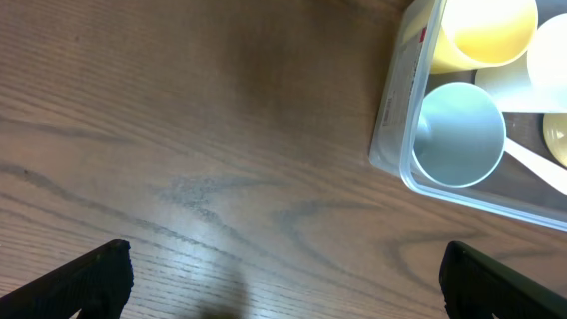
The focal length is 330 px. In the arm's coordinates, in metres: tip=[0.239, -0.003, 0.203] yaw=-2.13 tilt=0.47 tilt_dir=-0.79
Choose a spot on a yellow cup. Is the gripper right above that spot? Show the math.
Yellow cup: at (489, 22)
Where the gripper would land: (254, 180)
Gap right in the picture ≈ 0.186 m
Gap up in the picture ≈ 0.134 m
Picture right, in the arm's axes = (cos(yaw), sin(yaw)) = (cos(-2.13), sin(-2.13)) = (-0.531, -0.848)
Picture up, in the arm's axes = (-sin(yaw), cos(yaw)) = (0.848, -0.531)
Move = gap right × picture right + gap up × picture up = 0.186 × (-0.531, -0.848) + 0.134 × (0.848, -0.531) = (0.015, -0.229) m
New position = tip + move = (0.239, -0.003) + (0.015, -0.229) = (0.254, -0.232) m
Length of the move = √(0.015² + (-0.229)²) = 0.229 m
Lined up (within 0.02 m)? 0.229 ≥ 0.02, so no
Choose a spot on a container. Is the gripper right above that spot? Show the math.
Container: at (511, 194)
Where the gripper would land: (254, 180)
Gap right in the picture ≈ 0.266 m
Gap up in the picture ≈ -0.015 m
Picture right, in the arm's axes = (cos(yaw), sin(yaw)) = (cos(-2.13), sin(-2.13)) = (-0.531, -0.848)
Picture up, in the arm's axes = (-sin(yaw), cos(yaw)) = (0.848, -0.531)
Move = gap right × picture right + gap up × picture up = 0.266 × (-0.531, -0.848) + (-0.015) × (0.848, -0.531) = (-0.154, -0.218) m
New position = tip + move = (0.239, -0.003) + (-0.154, -0.218) = (0.085, -0.221) m
Length of the move = √((-0.154)² + (-0.218)²) = 0.267 m
Lined up (within 0.02 m)? 0.267 ≥ 0.02, so no
